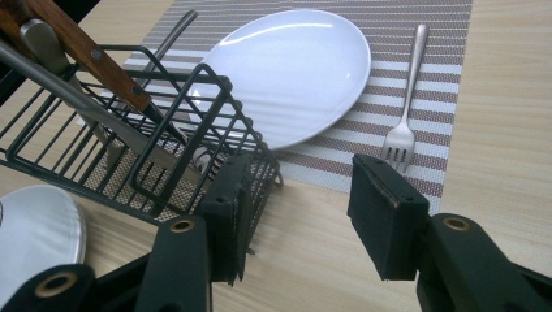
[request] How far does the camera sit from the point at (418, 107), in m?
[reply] ~0.252 m
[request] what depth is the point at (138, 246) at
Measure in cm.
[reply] ~26.4 cm
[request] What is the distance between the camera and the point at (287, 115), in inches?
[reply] ~11.2 in
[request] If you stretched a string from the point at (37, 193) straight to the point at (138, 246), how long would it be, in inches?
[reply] ~5.9 in
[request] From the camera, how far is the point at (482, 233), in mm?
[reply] ~63 mm
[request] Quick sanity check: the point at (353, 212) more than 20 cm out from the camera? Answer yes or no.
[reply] no
